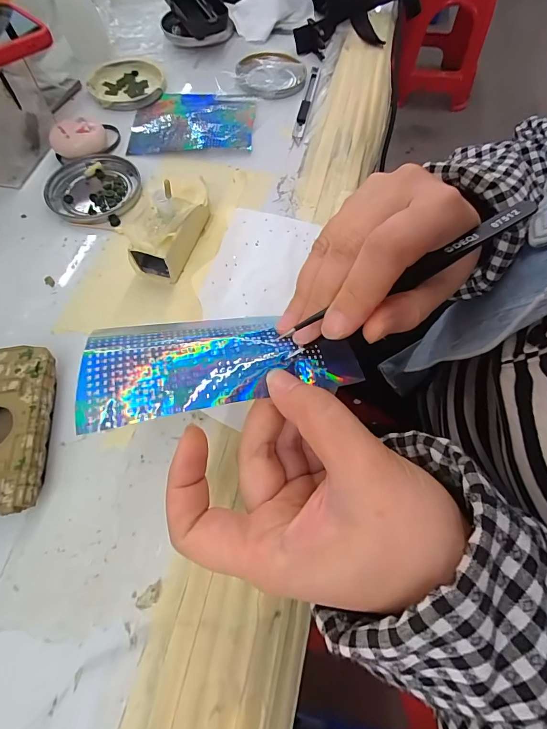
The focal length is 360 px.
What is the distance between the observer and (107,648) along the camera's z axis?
20.2 centimetres

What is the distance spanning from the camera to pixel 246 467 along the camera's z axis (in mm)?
169

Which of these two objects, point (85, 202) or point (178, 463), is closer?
point (178, 463)

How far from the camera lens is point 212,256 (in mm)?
290

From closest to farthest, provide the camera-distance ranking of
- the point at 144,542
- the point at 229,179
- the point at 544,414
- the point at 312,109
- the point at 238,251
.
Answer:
the point at 544,414
the point at 144,542
the point at 238,251
the point at 229,179
the point at 312,109

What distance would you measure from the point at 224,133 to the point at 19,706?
0.42 m

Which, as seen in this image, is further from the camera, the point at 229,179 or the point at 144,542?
the point at 229,179

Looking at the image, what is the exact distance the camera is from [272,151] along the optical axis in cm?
33.6

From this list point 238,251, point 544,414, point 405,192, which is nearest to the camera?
point 405,192

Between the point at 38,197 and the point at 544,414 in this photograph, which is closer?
the point at 544,414

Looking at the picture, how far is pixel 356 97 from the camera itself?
0.36 m

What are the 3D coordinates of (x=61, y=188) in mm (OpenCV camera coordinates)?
(-190, -161, 316)

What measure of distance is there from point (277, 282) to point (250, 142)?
175mm

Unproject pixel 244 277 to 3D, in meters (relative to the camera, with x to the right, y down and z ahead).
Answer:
(-0.022, -0.071, 0.280)

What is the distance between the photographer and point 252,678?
191 millimetres

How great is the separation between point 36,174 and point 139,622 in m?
0.36

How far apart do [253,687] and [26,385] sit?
19.9cm

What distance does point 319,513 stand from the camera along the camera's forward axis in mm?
144

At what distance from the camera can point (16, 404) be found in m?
0.22

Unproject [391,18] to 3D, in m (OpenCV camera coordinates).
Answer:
(0.158, -0.465, 0.427)

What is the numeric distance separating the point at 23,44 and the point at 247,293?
0.28 m

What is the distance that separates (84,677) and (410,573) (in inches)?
6.73

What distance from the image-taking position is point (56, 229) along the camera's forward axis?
11.85 inches
